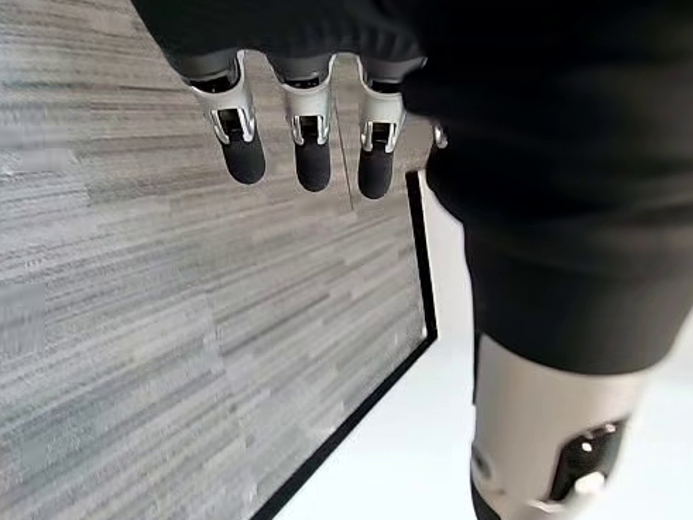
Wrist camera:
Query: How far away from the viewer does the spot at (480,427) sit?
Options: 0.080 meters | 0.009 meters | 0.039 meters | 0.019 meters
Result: 0.080 meters
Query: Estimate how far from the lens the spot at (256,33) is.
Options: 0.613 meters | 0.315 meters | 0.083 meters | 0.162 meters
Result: 0.083 meters
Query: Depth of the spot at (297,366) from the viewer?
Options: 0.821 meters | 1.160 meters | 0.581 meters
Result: 0.821 meters
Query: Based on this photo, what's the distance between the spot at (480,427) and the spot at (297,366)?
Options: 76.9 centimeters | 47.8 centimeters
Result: 76.9 centimeters
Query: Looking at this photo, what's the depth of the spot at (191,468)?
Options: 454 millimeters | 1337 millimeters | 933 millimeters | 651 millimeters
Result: 651 millimeters
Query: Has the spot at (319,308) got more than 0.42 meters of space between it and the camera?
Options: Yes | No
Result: Yes
